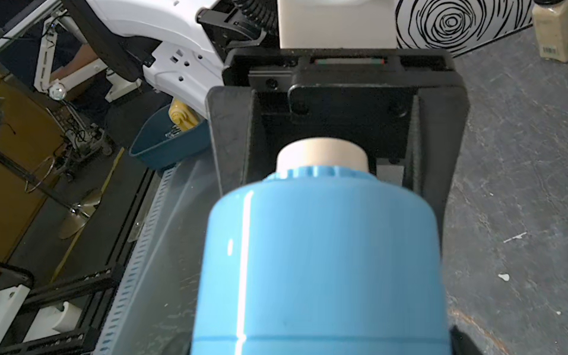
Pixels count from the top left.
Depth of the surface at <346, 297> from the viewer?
Somewhere near 73 mm.
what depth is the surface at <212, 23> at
Somewhere near 277 mm.
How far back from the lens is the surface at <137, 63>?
Maybe 448 mm.
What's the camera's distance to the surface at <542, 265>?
That's 399 mm.
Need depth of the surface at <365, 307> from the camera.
About 73 mm.
